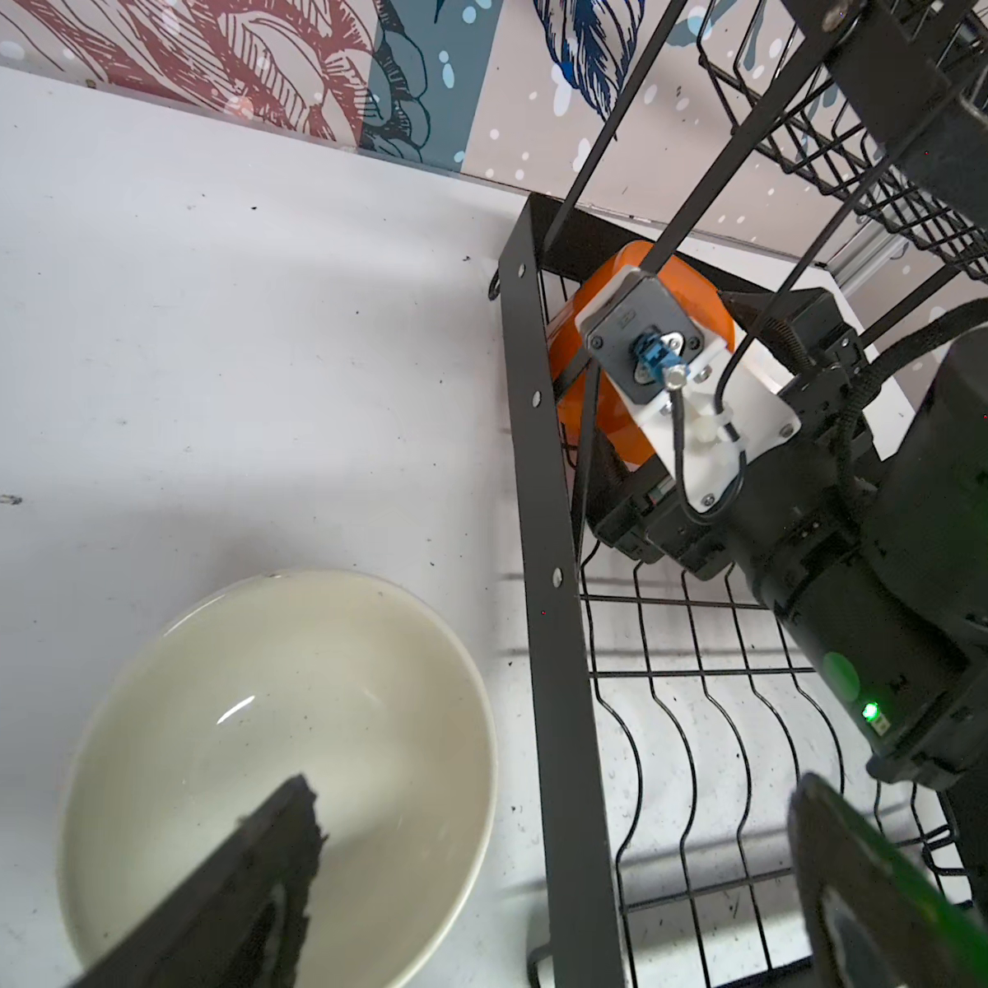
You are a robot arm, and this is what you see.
Operator: What's the approach distance from the fingertips to the cream bowl at (275, 701)?
(1) 2.5 inches
(2) 3.6 inches
Robot: 2
Operator: For the next grasp on the cream bowl at (275, 701), shift left or shift right?
(1) left
(2) right
Robot: 1
